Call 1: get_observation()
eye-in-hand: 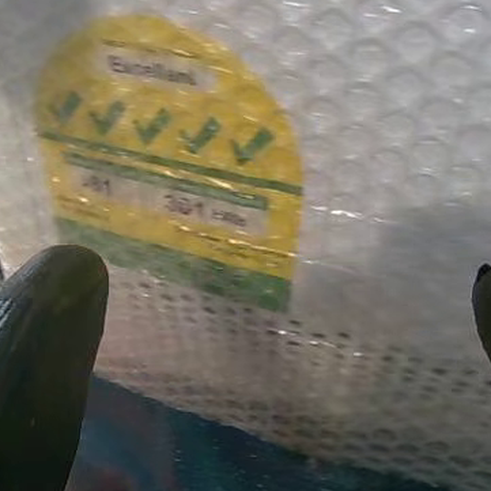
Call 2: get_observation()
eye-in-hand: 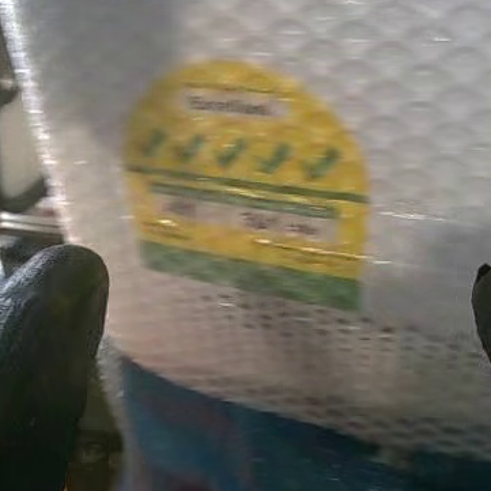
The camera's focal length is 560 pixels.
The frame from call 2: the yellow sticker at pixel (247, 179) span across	8 cm
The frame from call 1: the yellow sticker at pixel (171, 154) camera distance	15 cm
